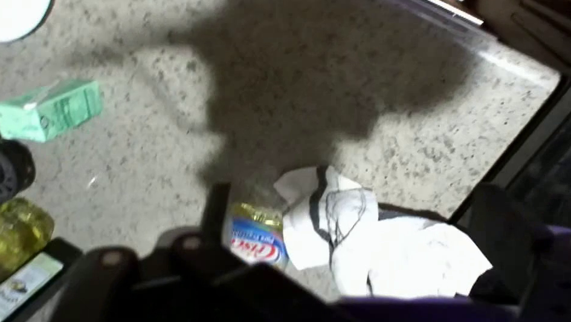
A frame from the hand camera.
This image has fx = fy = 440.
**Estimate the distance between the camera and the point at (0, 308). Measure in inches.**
23.0

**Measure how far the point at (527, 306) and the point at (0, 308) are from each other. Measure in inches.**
26.7

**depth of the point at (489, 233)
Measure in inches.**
5.9

